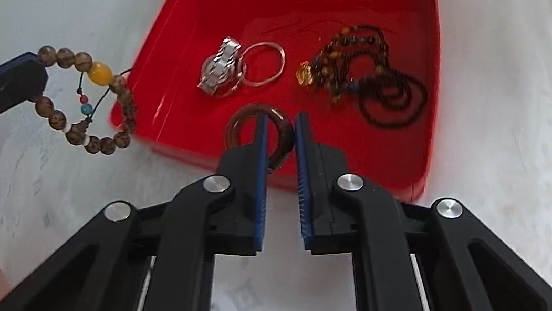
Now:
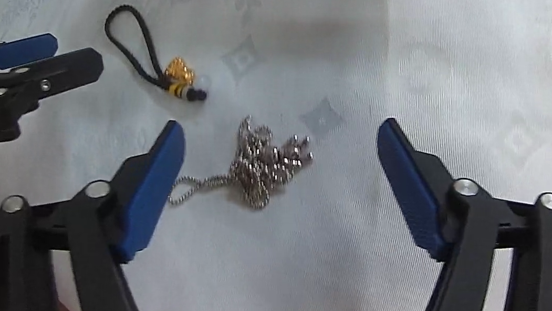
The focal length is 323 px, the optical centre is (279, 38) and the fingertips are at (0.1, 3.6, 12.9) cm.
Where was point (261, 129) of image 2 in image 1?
out of view
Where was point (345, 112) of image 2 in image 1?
out of view
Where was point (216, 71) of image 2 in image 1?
[222, 302]
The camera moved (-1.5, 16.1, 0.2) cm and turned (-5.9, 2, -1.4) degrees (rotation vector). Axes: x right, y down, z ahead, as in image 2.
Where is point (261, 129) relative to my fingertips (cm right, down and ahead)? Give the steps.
Match in image 1: out of view, so can't triangulate
Depth ≈ 17.1 cm
Right of the camera = (x − centre x) × depth ÷ focal length = (261 − 279) × 17.1 ÷ 323 = -1.0 cm
Down from the camera = (y − centre y) × depth ÷ focal length = (129 − 38) × 17.1 ÷ 323 = 4.8 cm
Offset = (right, down, depth) − fingertips = (-1.0, 4.8, 17.1) − (0.1, 3.6, 12.9) = (-1.1, 1.2, 4.2) cm
Would the fingertips close on that exact spot? no
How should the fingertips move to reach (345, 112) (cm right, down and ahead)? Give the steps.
Match in image 1: out of view, so can't triangulate
Depth ≈ 16.1 cm
Right of the camera ≈ 3.4 cm
Down from the camera ≈ 3.8 cm
Offset = (right, down, depth) − fingertips = (3.4, 3.8, 16.1) − (0.1, 3.6, 12.9) = (3.3, 0.2, 3.2) cm
Would the fingertips close on that exact spot? no
